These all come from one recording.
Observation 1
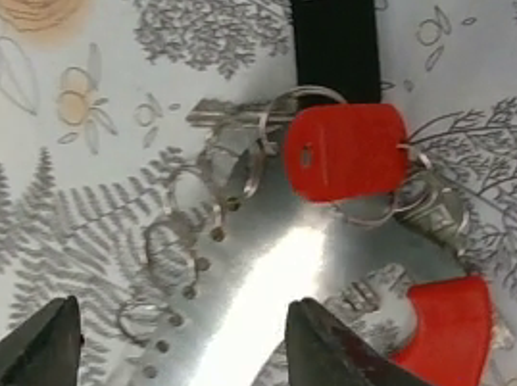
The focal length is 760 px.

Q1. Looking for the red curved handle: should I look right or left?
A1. right

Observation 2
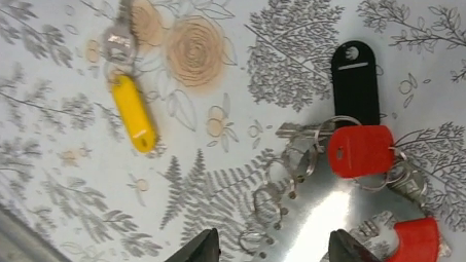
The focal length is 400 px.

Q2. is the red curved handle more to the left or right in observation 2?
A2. right

